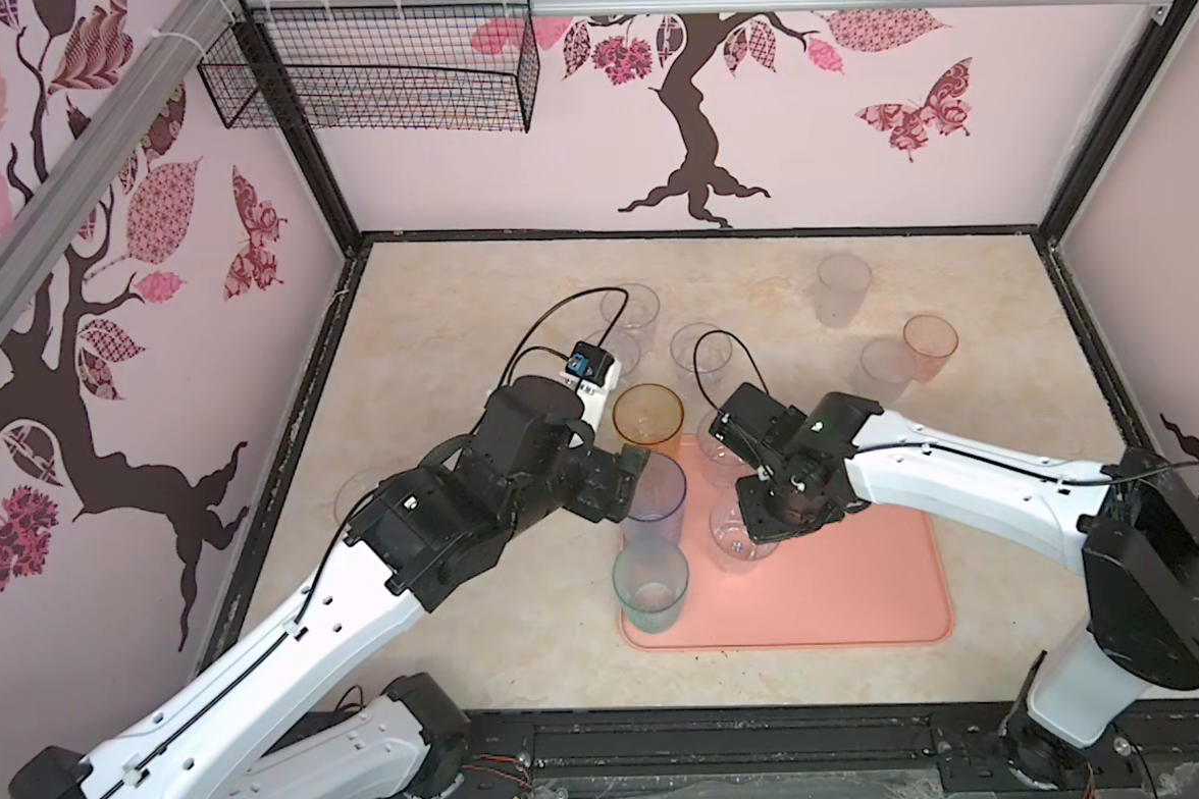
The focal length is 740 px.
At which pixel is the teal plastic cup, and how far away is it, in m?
(649, 580), 0.857 m
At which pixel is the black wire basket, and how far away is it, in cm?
(306, 51), 96.2 cm
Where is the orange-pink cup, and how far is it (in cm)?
(924, 334), 101.5 cm
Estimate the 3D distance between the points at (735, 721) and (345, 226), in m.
0.931
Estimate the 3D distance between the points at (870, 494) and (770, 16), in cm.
67.8
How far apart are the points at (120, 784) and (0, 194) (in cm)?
49.9
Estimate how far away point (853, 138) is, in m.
1.153
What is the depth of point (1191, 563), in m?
0.480
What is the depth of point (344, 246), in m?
1.238
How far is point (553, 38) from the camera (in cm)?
100.2
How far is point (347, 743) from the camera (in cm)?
58.1
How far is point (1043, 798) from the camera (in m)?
0.748
